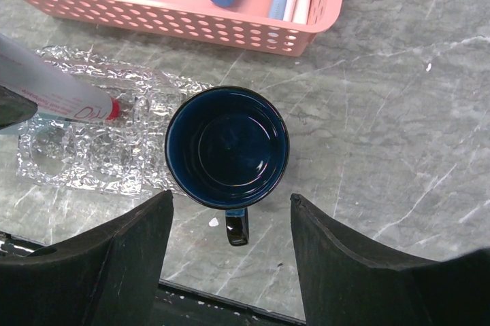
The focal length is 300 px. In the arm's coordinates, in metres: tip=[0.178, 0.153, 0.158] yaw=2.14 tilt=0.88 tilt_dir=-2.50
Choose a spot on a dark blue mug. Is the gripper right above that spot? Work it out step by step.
Dark blue mug: at (227, 146)
Going straight down, the gripper lands at: (247, 182)
Error right in the image ≈ -0.021 m
Error up in the image ≈ 0.035 m
Image right, in the arm's axes = (cos(yaw), sin(yaw)) = (cos(2.14), sin(2.14)) = (-0.539, 0.842)
Image up, in the arm's axes = (-sin(yaw), cos(yaw)) = (-0.842, -0.539)
Move = error right · image right + error up · image up = -0.021 · (-0.539, 0.842) + 0.035 · (-0.842, -0.539) = (-0.018, -0.037) m
Goal = tip + move = (0.178, 0.153) + (-0.018, -0.037) = (0.160, 0.116) m
Distance to move = √((-0.018)² + (-0.037)²) = 0.041 m
Lined up (within 0.02 m)? 0.041 ≥ 0.02, so no
